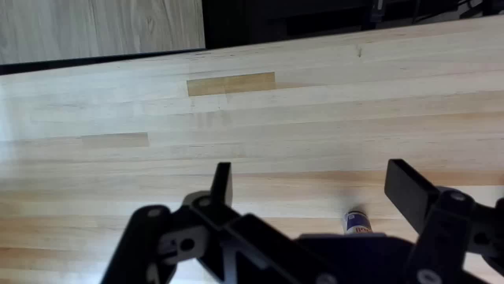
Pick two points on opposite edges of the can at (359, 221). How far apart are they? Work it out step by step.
True size ≈ 4.9 cm
Edge pixels: (343, 222), (369, 221)
Size in pixels = √((369 − 343)² + (222 − 221)²) = 26 px
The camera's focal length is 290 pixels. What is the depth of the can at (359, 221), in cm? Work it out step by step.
Distance from the camera = focal length × true size ÷ size in pixels = 290 × 4.9 ÷ 26 = 54.7 cm
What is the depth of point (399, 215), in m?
0.570
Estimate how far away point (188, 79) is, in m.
0.609
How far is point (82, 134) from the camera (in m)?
0.696
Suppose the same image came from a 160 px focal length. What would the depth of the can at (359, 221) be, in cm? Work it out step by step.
Distance from the camera = focal length × true size ÷ size in pixels = 160 × 4.9 ÷ 26 = 30.2 cm
